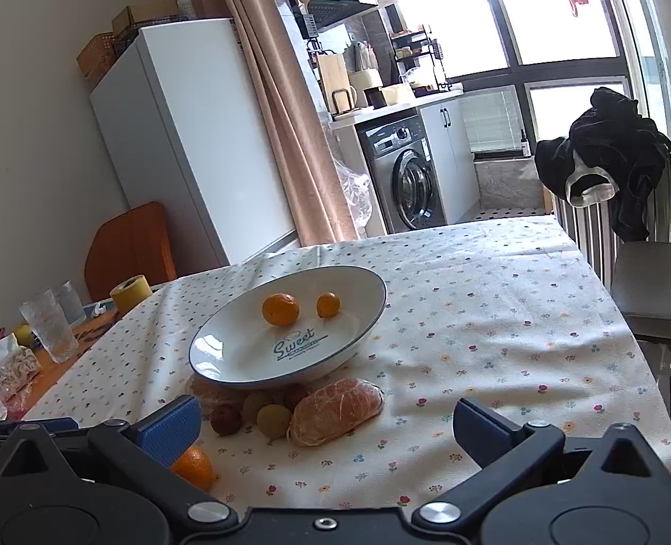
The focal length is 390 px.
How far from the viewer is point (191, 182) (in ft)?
3.763

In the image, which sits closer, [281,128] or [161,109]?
[161,109]

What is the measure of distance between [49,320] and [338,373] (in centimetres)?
55.2

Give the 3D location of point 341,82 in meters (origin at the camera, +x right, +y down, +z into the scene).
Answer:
(0.034, -0.931, 1.769)

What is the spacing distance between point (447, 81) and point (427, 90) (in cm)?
25.9

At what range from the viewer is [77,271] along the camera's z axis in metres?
1.310

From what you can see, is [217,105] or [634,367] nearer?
[634,367]

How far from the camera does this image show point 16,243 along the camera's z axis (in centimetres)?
109.8

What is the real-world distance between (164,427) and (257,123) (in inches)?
53.50

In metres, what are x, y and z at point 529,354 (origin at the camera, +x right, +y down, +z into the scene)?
(0.154, 0.062, 0.280)

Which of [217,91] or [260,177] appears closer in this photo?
[217,91]

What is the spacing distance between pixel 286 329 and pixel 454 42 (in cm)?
286.3

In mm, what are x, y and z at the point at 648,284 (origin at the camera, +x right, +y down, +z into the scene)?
(805, 12, 777)

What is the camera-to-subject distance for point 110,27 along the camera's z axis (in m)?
1.294

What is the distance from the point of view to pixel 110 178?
4.588ft

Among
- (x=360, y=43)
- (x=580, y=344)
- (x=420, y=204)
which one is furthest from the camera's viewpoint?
(x=360, y=43)

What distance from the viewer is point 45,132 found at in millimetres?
1162

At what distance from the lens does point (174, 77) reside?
3.437 feet

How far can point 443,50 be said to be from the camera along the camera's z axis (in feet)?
8.331

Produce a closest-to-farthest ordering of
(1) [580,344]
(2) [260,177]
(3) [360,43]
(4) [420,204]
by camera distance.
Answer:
(1) [580,344] → (2) [260,177] → (4) [420,204] → (3) [360,43]

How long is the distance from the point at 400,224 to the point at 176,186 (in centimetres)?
113.7

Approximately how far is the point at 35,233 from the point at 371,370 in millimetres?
1445

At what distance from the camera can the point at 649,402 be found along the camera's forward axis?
7.48 inches
